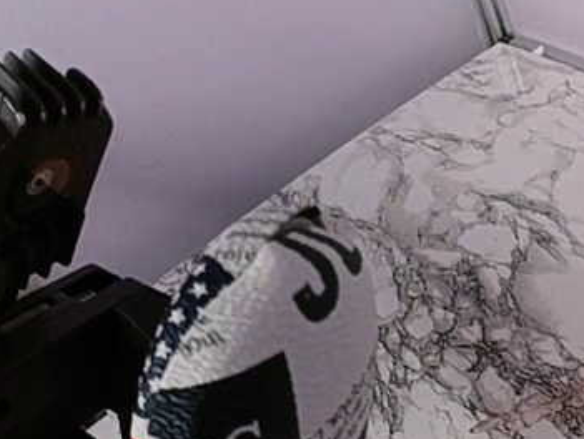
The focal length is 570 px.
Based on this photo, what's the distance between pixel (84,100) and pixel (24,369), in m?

0.077 meters.

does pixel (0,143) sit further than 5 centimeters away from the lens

Yes.

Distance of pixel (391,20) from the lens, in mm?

705 millimeters.

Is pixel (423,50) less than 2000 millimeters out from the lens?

Yes.

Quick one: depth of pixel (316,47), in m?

0.685 meters.

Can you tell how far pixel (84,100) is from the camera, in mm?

115 millimeters.

